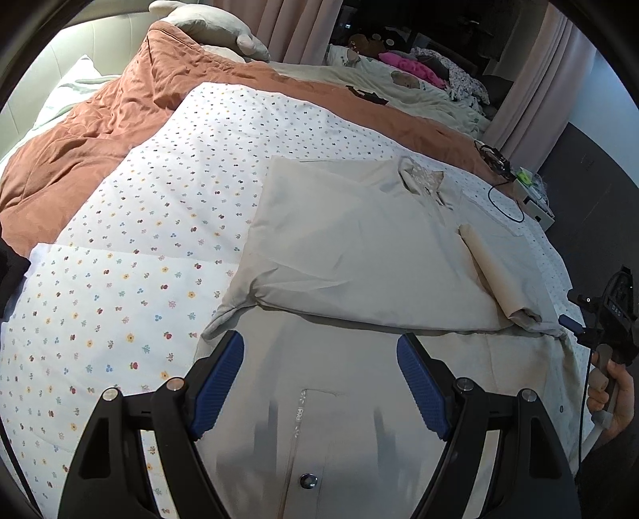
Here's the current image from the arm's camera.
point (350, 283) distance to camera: 0.264m
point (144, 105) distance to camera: 0.396m
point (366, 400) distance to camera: 0.193m
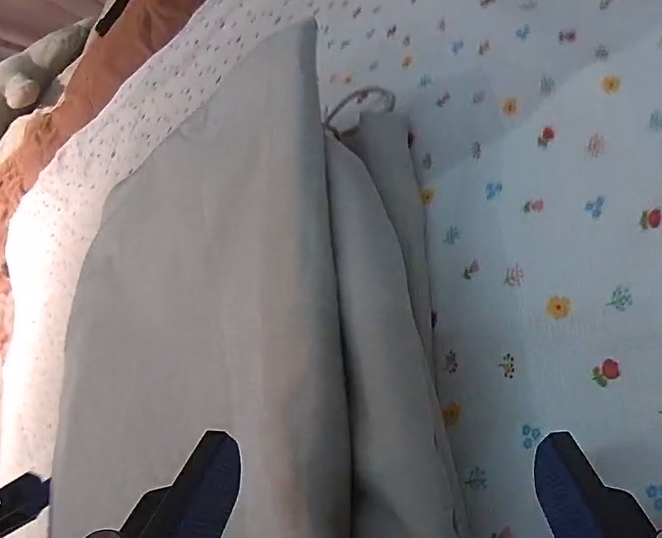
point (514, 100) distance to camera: 0.193m
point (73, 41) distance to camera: 1.125m
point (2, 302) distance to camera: 0.957m
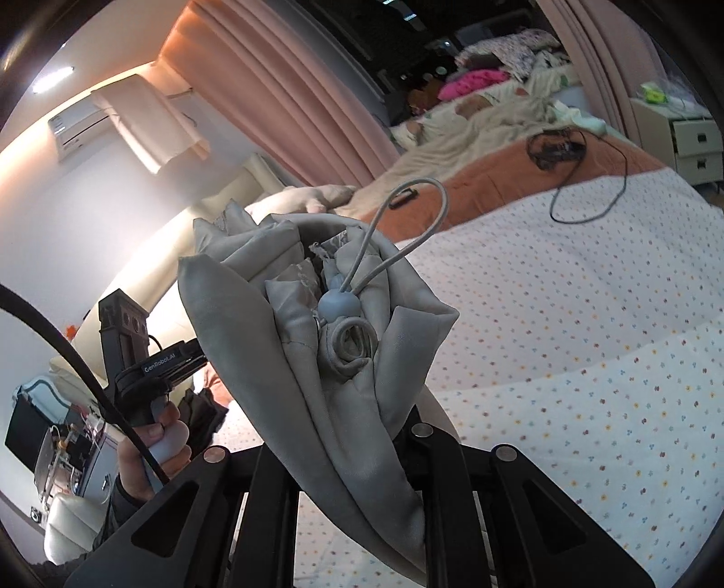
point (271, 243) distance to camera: 0.100m
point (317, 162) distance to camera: 1.574m
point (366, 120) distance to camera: 1.293m
